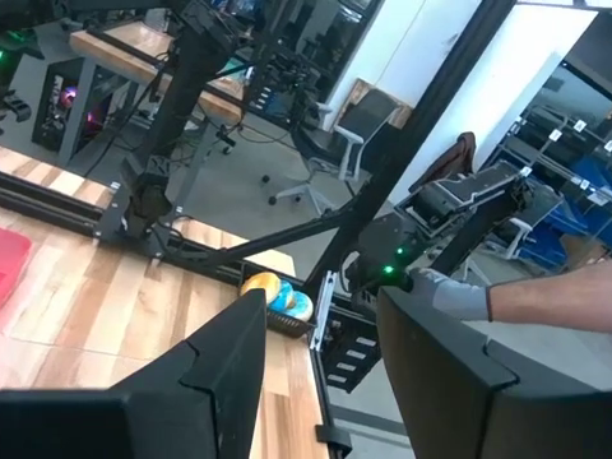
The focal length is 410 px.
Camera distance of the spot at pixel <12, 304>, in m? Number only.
0.531
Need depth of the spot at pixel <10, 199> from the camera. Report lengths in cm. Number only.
66.7
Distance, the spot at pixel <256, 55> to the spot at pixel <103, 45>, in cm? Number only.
98.7
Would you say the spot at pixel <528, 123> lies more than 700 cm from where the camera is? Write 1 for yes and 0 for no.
0
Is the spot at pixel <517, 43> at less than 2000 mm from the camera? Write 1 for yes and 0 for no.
0
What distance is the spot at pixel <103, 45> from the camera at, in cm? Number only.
179.3
